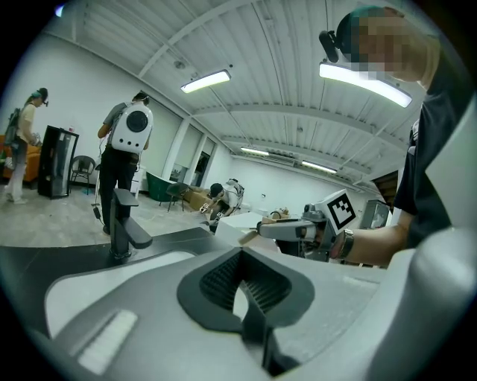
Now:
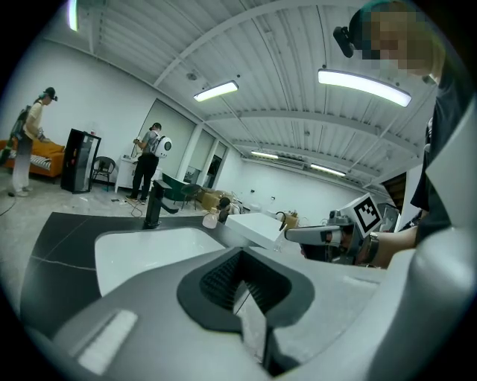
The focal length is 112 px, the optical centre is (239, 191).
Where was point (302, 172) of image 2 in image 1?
[292, 169]
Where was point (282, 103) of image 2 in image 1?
[277, 97]
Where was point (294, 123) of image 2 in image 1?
[287, 118]
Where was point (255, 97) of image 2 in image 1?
[247, 90]
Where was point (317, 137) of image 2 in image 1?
[310, 134]
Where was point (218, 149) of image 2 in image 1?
[205, 146]
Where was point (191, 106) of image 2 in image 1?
[178, 98]
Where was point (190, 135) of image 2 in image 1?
[176, 130]
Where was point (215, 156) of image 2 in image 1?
[203, 153]
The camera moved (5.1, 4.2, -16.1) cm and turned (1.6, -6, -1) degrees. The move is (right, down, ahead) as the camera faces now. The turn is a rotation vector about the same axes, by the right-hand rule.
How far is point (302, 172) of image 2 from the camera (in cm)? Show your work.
Match in image 1: (292, 169)
Lens distortion: too large to triangulate
Depth ≈ 405.2 cm
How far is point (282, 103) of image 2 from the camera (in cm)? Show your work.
Match in image 1: (277, 97)
Lens distortion: too large to triangulate
Depth ≈ 183.7 cm
